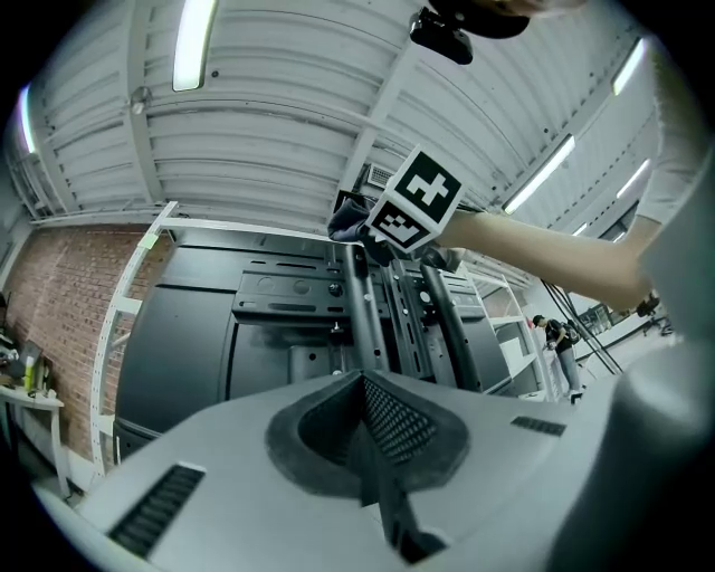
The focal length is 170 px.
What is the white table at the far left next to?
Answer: A brick wall
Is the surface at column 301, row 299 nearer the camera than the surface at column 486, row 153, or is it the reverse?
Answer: surface at column 301, row 299
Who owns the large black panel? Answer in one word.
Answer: Unknown
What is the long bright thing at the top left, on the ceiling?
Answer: A light fixture
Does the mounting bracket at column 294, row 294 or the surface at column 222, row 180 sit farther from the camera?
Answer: surface at column 222, row 180
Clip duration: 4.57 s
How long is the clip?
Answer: The clip is 4.57 s long.
